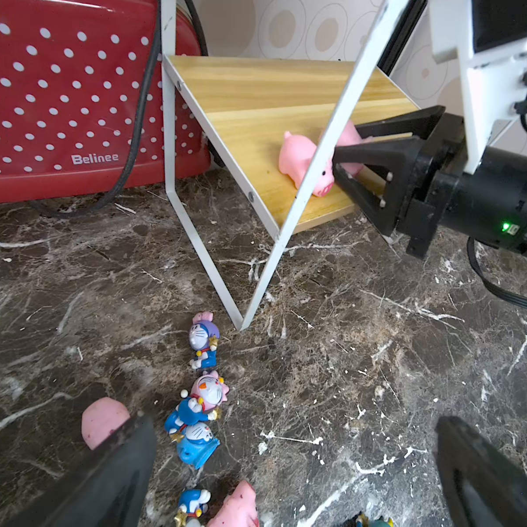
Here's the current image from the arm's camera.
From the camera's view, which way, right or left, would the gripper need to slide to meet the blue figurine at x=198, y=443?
left
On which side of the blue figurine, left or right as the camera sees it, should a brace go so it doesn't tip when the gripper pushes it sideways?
left
